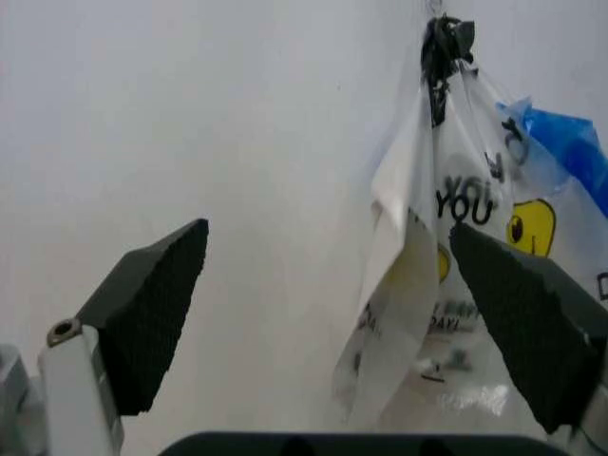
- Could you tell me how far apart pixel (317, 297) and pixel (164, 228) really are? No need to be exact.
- ~244mm
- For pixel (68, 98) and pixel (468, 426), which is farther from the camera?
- It's pixel (468, 426).
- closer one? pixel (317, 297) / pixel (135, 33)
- The closer one is pixel (135, 33).
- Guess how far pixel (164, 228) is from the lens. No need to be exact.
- Estimated at 446mm.
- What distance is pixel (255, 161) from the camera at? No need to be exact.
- It's roughly 448mm from the lens.
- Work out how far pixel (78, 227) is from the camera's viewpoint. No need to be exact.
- Somewhere near 431mm.
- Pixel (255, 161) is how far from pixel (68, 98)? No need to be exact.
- It comes to 252mm.
